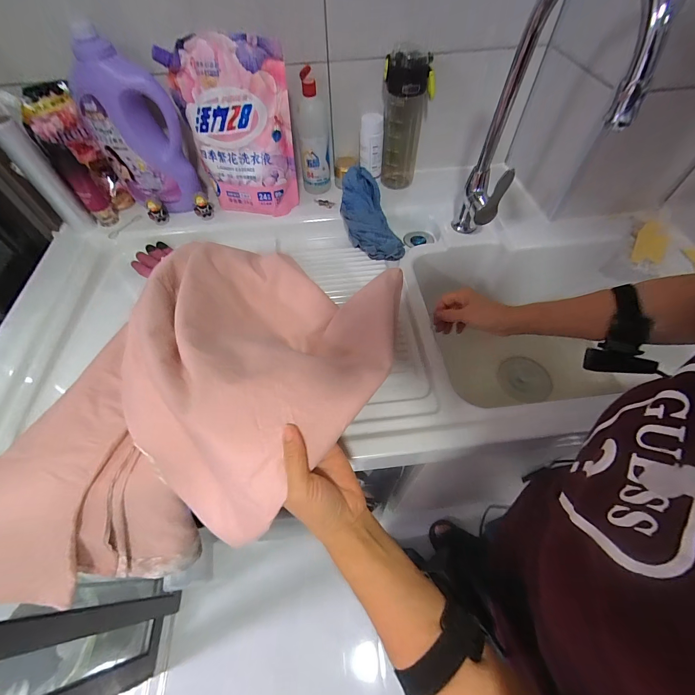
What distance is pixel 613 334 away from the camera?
40.1 centimetres

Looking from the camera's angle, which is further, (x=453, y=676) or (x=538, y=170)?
(x=538, y=170)

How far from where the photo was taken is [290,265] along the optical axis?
54.0 cm

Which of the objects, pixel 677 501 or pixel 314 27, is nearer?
pixel 677 501

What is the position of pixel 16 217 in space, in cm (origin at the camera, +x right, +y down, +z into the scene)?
(-62.2, -24.4, 60.8)

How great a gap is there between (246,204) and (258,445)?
1.800 ft

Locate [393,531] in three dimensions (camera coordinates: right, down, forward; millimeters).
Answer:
(162, 652, 1149)

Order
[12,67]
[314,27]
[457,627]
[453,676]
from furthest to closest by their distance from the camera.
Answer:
1. [12,67]
2. [314,27]
3. [457,627]
4. [453,676]

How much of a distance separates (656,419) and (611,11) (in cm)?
75.8

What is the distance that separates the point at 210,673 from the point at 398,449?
117.7 centimetres

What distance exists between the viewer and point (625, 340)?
40.0 cm

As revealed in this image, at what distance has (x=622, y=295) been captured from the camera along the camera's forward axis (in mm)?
394

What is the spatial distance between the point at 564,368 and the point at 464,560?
713 mm

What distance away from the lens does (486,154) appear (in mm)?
561

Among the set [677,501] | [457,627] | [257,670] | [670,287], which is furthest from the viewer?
[257,670]

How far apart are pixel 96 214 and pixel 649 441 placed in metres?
0.912

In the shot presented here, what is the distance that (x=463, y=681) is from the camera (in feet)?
0.755

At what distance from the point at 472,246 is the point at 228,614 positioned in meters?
1.365

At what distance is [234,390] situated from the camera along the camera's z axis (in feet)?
1.020

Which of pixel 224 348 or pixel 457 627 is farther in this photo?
pixel 224 348

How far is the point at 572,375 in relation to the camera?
68.8 centimetres

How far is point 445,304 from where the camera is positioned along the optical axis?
1.696ft

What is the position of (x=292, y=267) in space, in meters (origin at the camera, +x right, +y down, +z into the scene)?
(-0.092, -0.132, 0.536)
